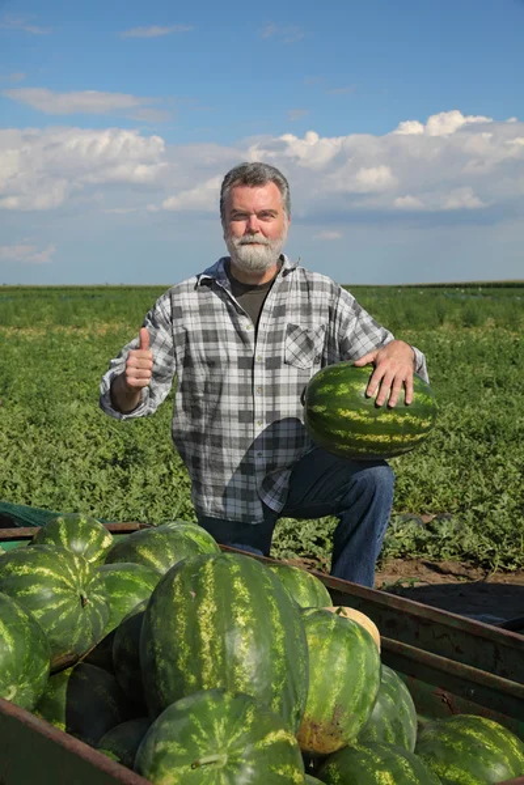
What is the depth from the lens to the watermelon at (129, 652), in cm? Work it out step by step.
Edge pixels: (140, 603), (137, 704)
Actual span parallel to the image plane: about 25.6 cm
Span in pixels = sqrt((140 - 137)^2 + (704 - 603)^2) = 101 px
Focal length: about 920 px
Distance = focal length * actual span / span in pixels = 920 * 25.6 / 101 = 233.2 cm
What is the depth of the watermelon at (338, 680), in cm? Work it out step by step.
Edge pixels: (342, 607), (336, 751)
Actual span parallel to the image plane: about 34.5 cm
Span in pixels = sqrt((342 - 336)^2 + (751 - 607)^2) = 144 px
Distance = focal length * actual span / span in pixels = 920 * 34.5 / 144 = 220.4 cm
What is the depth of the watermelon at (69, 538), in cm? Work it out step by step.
Edge pixels: (41, 527), (108, 551)
Actual span parallel to the image plane: about 23.9 cm
Span in pixels = sqrt((108 - 41)^2 + (551 - 527)^2) = 71 px
Distance = focal length * actual span / span in pixels = 920 * 23.9 / 71 = 309.7 cm
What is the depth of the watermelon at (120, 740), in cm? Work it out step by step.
Edge pixels: (147, 718), (127, 767)
Actual span parallel to the image plane: about 11.8 cm
Span in pixels = sqrt((147 - 127)^2 + (767 - 718)^2) = 53 px
Distance = focal length * actual span / span in pixels = 920 * 11.8 / 53 = 204.8 cm
